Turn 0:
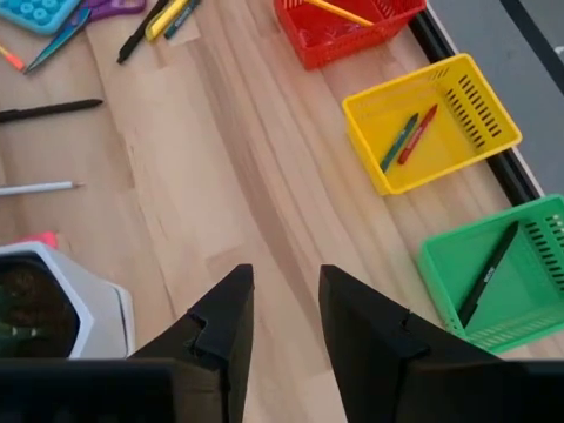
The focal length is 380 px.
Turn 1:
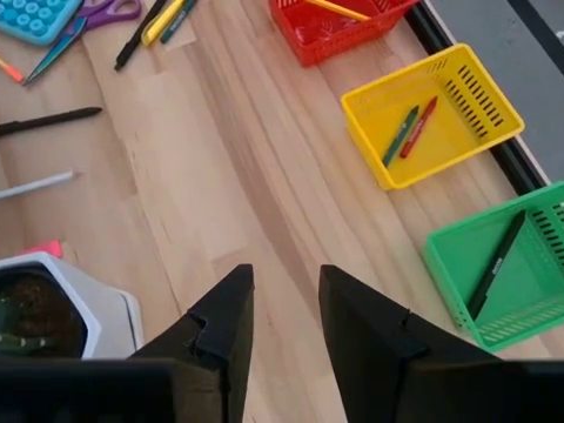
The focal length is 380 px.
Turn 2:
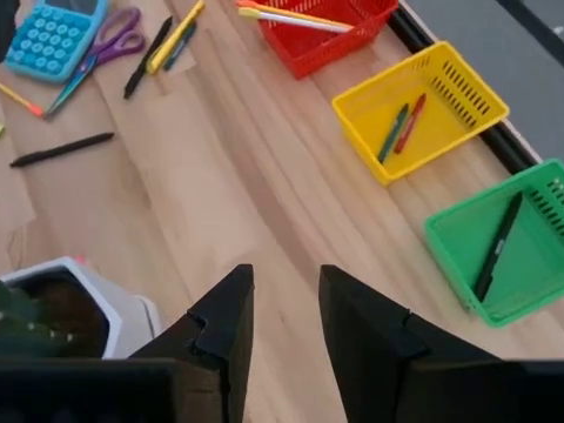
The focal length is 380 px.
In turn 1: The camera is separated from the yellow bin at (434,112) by 0.458 m.
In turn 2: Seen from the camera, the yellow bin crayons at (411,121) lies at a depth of 0.471 m.
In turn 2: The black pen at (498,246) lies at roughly 0.418 m from the camera.
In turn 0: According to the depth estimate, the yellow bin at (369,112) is 0.438 m from the camera.
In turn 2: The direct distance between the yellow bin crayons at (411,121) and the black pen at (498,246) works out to 0.171 m.
